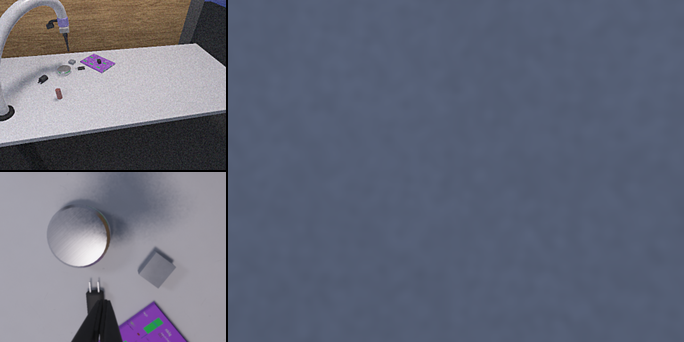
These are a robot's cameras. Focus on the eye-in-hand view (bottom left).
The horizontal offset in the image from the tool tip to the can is 3.9 cm left.
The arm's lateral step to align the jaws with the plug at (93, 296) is 2.3 cm left.
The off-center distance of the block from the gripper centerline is 6.6 cm right.
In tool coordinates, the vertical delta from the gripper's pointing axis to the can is 4.7 cm up.
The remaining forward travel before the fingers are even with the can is 9.8 cm.
